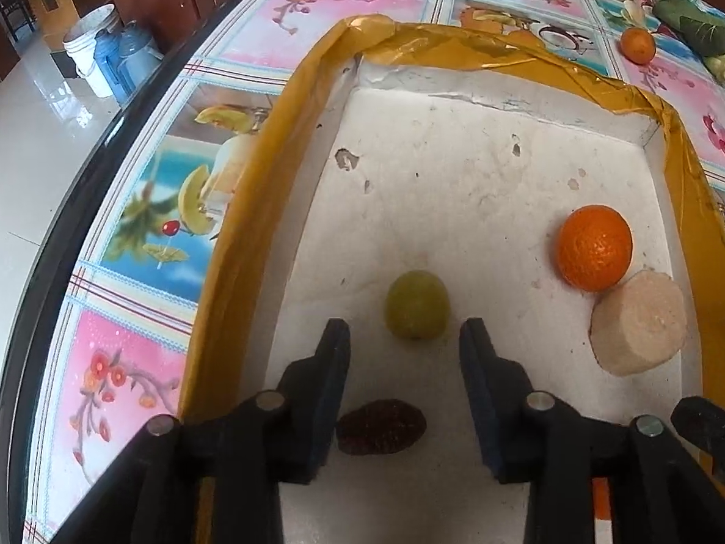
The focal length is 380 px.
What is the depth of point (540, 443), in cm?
6.8
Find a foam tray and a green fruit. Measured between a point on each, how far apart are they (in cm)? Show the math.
Foam tray: pixel (243, 202), depth ≈ 10.5 cm
Green fruit: pixel (416, 305), depth ≈ 13.2 cm
Difference across the image ≈ 6.3 cm
Depth difference = 13.2 - 10.5 = 2.7 cm
Total distance = √(difference across the image² + depth difference²) = √(6.3² + 2.7²) = 6.9 cm
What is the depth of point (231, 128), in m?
0.181
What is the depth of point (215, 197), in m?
0.161
